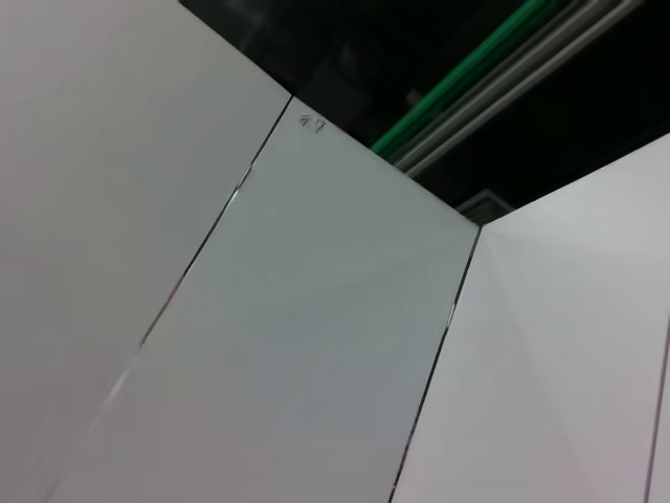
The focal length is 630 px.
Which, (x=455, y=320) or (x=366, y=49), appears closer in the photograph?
(x=455, y=320)

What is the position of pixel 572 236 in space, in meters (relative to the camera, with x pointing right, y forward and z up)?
(0.319, 0.884, 0.023)

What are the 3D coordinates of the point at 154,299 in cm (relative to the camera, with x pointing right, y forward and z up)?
(-24.0, 81.6, -5.9)

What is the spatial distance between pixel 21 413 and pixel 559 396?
0.607 metres

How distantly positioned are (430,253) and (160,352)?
0.472 meters

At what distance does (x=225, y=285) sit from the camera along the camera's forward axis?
2.848 ft

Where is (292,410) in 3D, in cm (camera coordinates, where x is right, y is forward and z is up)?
(-6.7, 86.5, -21.4)

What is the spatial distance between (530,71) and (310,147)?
1462mm

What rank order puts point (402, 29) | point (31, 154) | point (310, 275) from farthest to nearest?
point (402, 29), point (310, 275), point (31, 154)

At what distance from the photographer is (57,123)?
2.678 ft

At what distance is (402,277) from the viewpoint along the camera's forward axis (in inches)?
40.09

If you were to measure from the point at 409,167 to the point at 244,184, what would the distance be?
1.865 metres

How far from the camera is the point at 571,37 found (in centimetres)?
206.3

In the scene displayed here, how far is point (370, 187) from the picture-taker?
1.033 metres

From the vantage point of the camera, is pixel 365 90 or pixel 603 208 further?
pixel 365 90

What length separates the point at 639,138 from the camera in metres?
2.342

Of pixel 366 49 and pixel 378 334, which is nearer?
pixel 378 334

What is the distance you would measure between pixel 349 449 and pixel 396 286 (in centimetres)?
26.2

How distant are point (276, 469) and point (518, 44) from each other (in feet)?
6.130

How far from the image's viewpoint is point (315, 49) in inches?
107.08

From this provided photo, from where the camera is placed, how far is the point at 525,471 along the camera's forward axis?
0.719 metres

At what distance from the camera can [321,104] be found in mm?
2877

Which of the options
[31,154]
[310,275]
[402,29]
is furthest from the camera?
[402,29]
